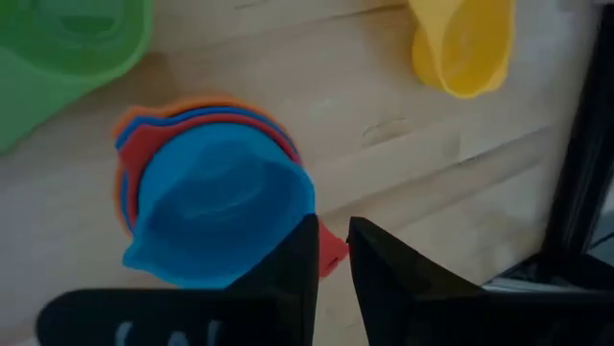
For this image, is the light blue cup at (216, 204) less than 8 cm away from the camera? True or false?
false
Which lies at a shorter distance from the camera: the spot at pixel (106, 111) or the green cup at (59, 53)?
green cup at (59, 53)
What is the distance between the camera and the spot at pixel (469, 226) (cm)? Round it. Digits only.
34
